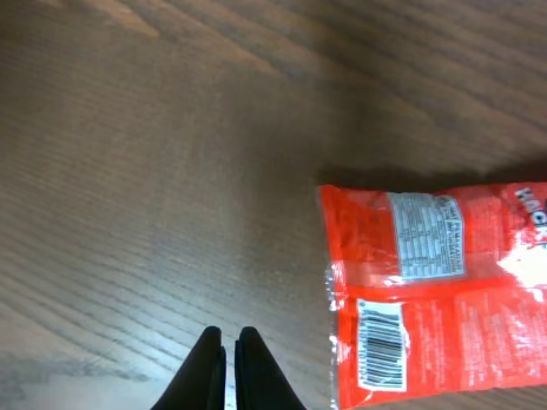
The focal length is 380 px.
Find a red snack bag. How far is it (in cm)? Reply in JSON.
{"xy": [466, 265], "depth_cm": 17.4}
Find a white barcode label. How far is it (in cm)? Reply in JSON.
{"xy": [382, 354], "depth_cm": 18.0}
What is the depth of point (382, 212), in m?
0.184
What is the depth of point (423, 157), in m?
0.207
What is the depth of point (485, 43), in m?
0.208
